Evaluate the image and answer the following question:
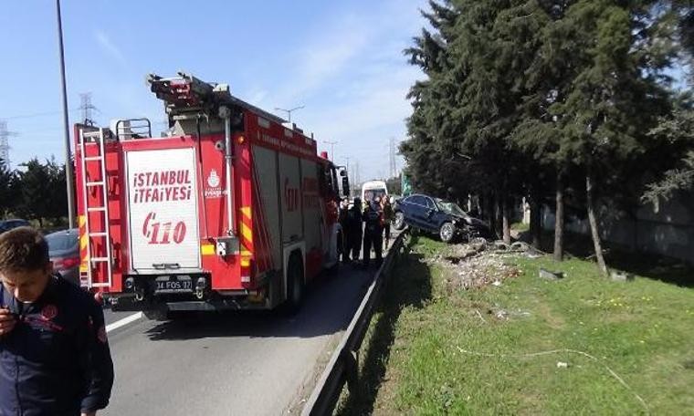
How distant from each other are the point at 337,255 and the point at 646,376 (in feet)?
32.6

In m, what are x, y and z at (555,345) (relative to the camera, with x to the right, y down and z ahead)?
(2.57, 1.69, 8.08)

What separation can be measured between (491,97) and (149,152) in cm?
1064

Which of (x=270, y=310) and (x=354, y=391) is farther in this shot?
(x=270, y=310)

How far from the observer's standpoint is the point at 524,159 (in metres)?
20.0

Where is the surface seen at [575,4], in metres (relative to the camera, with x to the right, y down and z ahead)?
(5.00, -4.46, 14.34)

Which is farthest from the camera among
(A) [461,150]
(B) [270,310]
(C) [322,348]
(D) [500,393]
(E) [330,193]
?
(A) [461,150]

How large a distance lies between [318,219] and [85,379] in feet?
34.3

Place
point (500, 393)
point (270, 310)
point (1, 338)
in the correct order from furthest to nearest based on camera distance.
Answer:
1. point (270, 310)
2. point (500, 393)
3. point (1, 338)

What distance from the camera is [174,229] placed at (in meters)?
9.23

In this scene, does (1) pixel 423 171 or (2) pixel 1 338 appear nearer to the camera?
(2) pixel 1 338

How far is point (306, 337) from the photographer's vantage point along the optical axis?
31.2 feet

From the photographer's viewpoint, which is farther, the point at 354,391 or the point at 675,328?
the point at 675,328

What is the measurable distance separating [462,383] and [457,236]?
19.7 metres

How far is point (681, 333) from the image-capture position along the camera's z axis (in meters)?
8.64

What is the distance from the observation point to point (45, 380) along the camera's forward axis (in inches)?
120

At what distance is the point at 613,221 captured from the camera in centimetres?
2391

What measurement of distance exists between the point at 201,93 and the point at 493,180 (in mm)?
16745

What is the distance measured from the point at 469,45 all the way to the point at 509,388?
39.4 feet

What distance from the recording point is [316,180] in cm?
1378

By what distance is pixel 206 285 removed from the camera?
359 inches

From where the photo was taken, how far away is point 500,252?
66.5 ft

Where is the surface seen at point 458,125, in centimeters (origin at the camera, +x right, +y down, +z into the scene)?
(346, -256, 2030)
